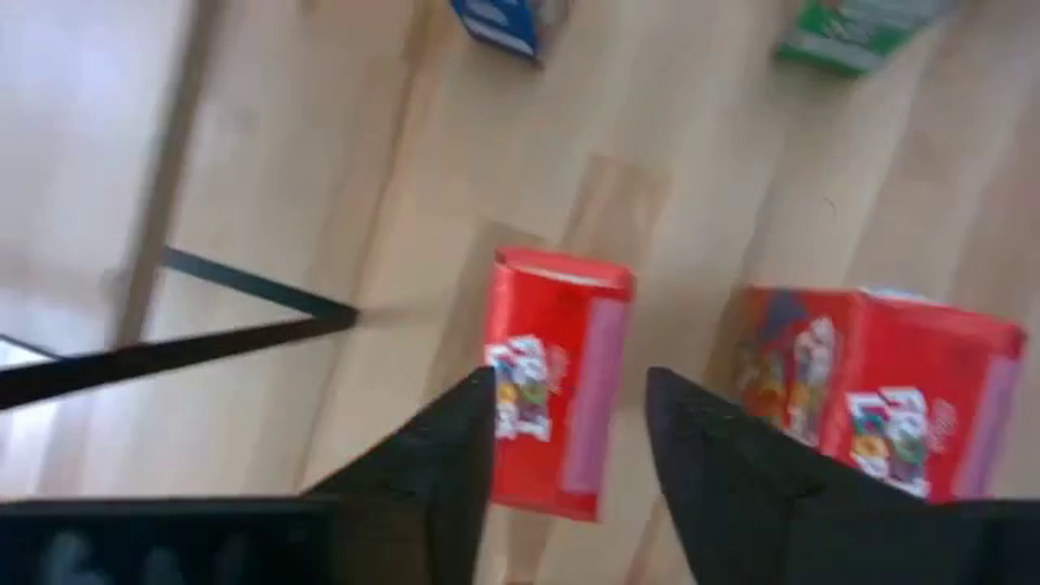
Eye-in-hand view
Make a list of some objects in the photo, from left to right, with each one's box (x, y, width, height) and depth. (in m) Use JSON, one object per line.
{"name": "red box", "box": [484, 249, 150, 271], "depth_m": 0.143}
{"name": "red box", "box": [736, 288, 289, 214], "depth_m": 0.131}
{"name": "green box", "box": [778, 0, 176, 75], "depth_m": 0.208}

